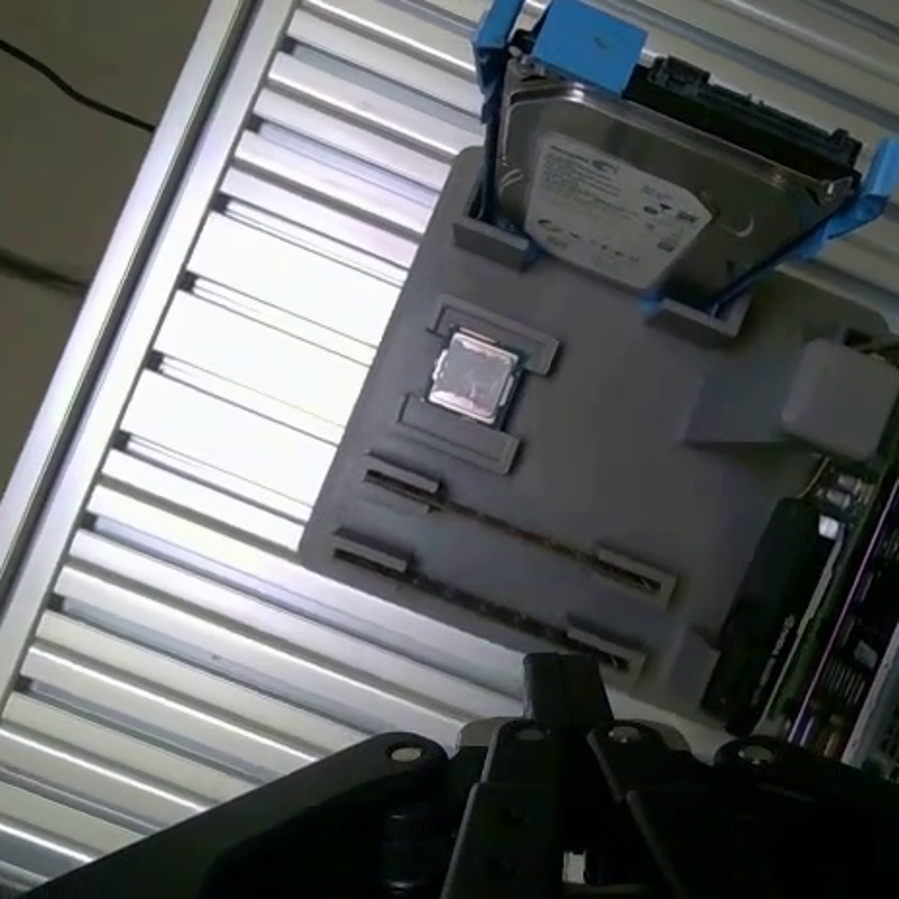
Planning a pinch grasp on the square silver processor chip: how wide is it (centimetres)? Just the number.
3.4

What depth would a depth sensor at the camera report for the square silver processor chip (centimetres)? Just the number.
33.3

